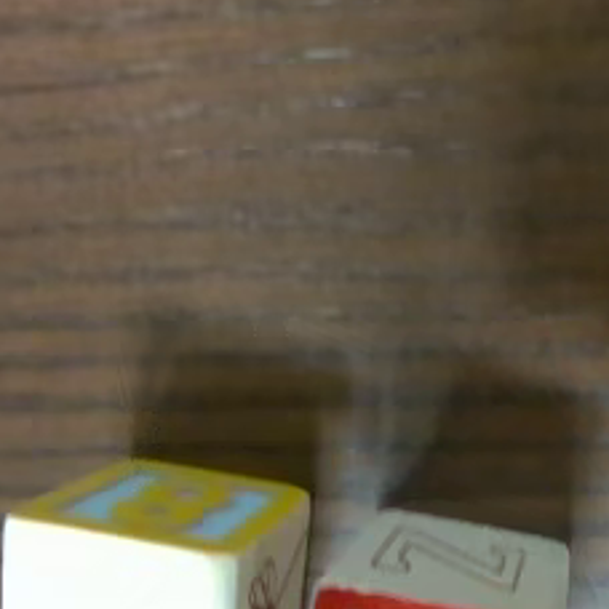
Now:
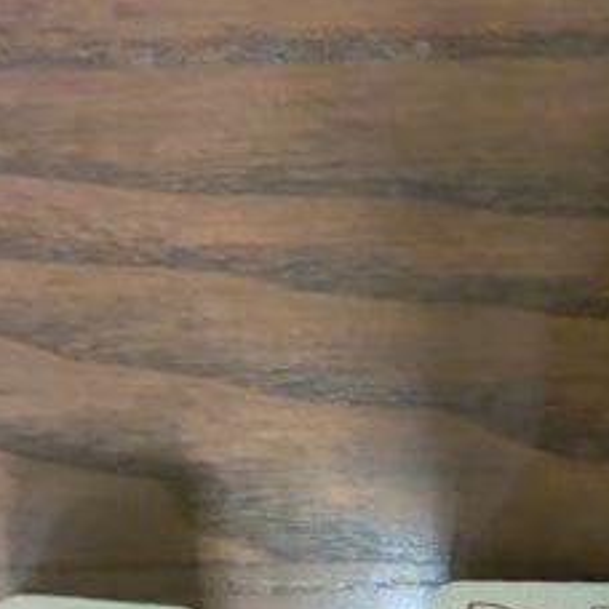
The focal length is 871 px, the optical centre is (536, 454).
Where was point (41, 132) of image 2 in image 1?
out of view
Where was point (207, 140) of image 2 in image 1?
out of view
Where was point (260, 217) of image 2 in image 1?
out of view
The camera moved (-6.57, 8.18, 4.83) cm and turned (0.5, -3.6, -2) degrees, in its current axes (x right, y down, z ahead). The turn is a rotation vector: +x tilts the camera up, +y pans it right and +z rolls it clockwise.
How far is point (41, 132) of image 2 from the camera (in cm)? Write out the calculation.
Same point in image 1: out of view, so can't triangulate
Estimated depth ~ 10.8 cm
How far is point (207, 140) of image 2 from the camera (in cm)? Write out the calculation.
Same point in image 1: out of view, so can't triangulate
Estimated depth ~ 10.5 cm
